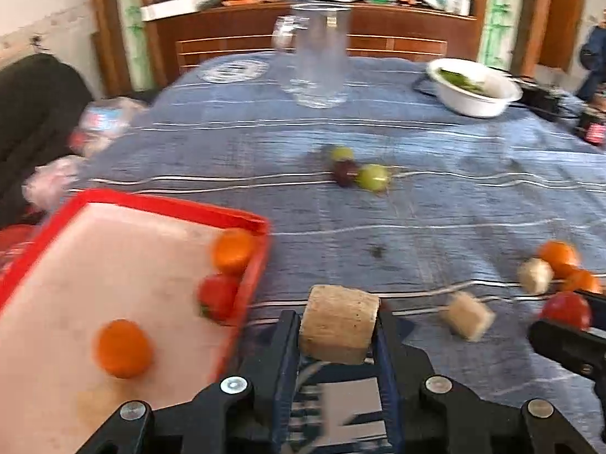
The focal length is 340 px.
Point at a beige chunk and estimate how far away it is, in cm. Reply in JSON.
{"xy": [338, 322], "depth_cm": 11.1}
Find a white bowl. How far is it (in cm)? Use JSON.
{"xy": [497, 85], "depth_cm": 48.7}
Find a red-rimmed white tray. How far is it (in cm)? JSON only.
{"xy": [48, 314], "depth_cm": 18.9}
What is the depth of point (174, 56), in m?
1.098
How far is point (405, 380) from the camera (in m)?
0.082
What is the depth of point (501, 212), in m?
0.309
